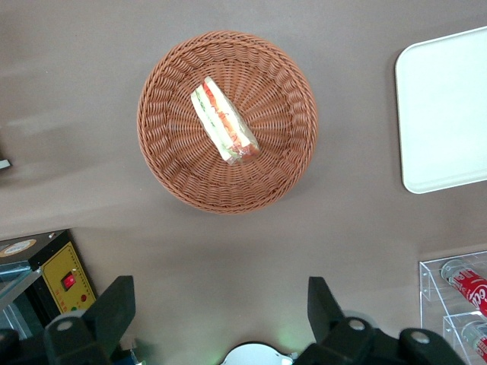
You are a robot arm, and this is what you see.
To get the basket @ (168, 160) out of the picture by the longest sideways route, do I slide it right or left? Right
From the middle of the image, which direction, left or right, should a sideways sweep go so that it reaches the border having never met the basket @ (168, 160)? Right
